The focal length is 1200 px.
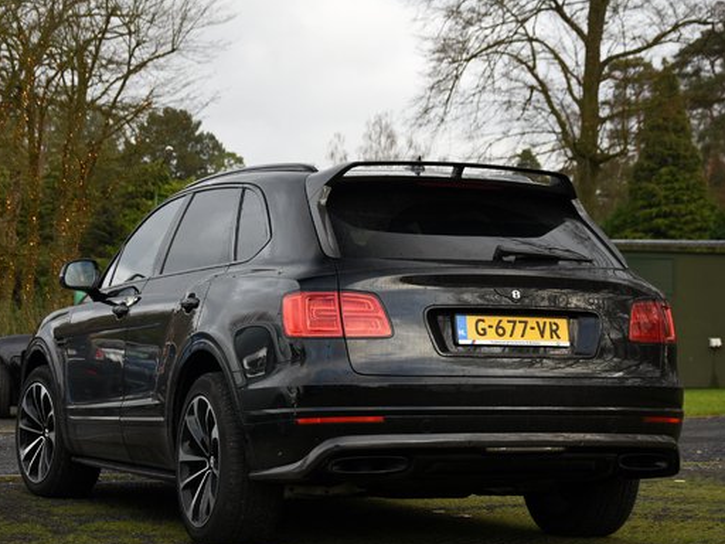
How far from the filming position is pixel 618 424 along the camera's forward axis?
500cm

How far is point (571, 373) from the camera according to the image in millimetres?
4918

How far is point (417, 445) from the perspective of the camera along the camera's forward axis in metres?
4.67

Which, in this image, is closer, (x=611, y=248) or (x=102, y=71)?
(x=611, y=248)

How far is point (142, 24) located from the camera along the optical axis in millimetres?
29042

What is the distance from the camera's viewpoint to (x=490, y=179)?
542 centimetres

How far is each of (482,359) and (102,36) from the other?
25.6m

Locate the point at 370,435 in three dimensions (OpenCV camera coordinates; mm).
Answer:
(30, 638, 4661)

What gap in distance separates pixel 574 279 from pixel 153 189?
6533 cm

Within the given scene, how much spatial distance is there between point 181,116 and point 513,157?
8329mm

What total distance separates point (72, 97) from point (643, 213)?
40.4 m

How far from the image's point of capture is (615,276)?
17.1 feet

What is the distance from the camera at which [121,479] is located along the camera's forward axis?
8450mm

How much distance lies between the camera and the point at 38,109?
28819 millimetres

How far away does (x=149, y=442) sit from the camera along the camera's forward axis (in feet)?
19.5

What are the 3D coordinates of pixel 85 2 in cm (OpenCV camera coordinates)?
(-662, -645, 2862)

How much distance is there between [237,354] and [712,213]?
60885mm

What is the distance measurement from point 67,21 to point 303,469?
84.2 feet

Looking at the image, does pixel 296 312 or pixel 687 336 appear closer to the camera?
pixel 296 312

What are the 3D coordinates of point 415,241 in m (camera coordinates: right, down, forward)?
(0.23, -0.13, 5.08)

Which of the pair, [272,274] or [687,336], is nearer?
[272,274]
